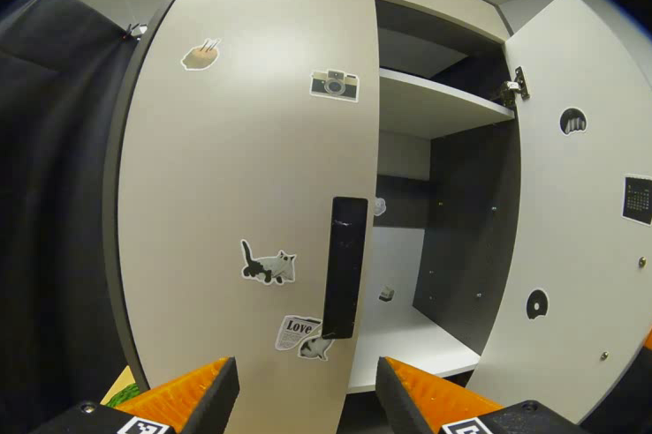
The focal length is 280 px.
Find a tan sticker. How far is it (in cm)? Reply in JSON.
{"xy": [200, 56], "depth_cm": 20.0}
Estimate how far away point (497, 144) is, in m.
0.340
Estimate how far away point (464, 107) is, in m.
0.306
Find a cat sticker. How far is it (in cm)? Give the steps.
Pixel: (269, 263)
Opposite edges: (243, 259), (295, 273)
Size in pixels = √((295 − 243)² + (273 − 259)²) = 54 px
True size ≈ 4.8 cm
Depth = focal length × true size / size in pixels = 280 × 4.8 / 54 = 24.9 cm
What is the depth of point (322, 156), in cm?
23.9
